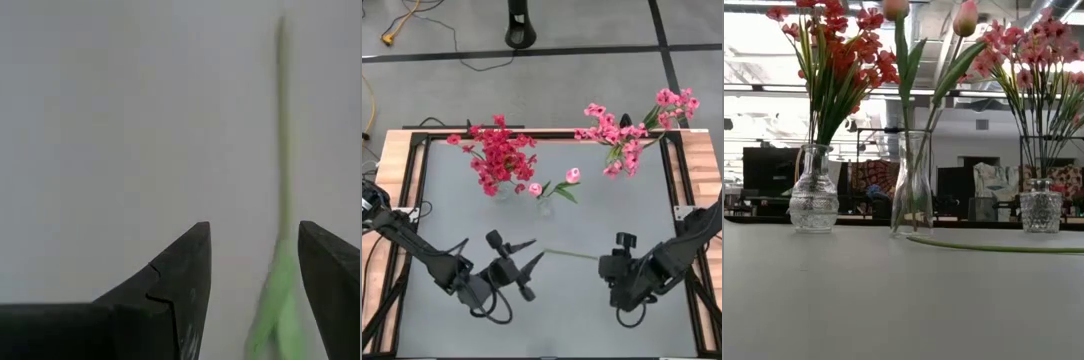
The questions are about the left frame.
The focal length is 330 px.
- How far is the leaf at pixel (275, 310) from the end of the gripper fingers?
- 149 millimetres
